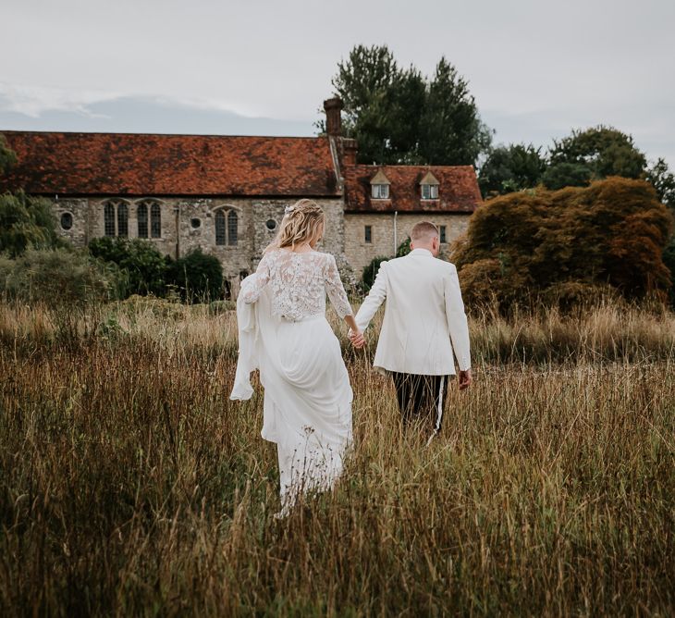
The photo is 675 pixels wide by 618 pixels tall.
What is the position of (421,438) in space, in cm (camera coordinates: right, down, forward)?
(55, 85, 460)

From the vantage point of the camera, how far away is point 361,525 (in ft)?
9.31

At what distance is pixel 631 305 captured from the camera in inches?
496

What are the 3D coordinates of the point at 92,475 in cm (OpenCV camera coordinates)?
(-127, 86, 358)

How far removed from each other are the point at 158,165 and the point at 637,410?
34.3 meters

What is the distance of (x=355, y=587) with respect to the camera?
268 cm

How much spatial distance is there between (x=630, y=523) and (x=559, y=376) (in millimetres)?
4125

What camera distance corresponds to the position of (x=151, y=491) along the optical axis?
3.55 meters

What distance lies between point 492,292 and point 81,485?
10.4m

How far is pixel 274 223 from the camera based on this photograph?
1427 inches

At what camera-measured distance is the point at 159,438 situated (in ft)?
14.1

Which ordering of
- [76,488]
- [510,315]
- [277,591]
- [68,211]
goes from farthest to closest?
1. [68,211]
2. [510,315]
3. [76,488]
4. [277,591]

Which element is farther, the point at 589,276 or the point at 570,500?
the point at 589,276

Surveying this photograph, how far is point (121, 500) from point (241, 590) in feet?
3.70

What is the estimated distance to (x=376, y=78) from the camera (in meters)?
53.2

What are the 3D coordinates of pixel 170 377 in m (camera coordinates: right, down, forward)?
(-1.29, 0.53, 5.39)

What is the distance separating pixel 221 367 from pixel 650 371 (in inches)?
164

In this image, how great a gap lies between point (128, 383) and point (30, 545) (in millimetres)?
2408

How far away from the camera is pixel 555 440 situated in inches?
182

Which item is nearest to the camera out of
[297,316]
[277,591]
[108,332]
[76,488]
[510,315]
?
[277,591]

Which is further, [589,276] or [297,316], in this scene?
[589,276]

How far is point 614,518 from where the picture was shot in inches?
131

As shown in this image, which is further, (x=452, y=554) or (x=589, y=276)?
(x=589, y=276)
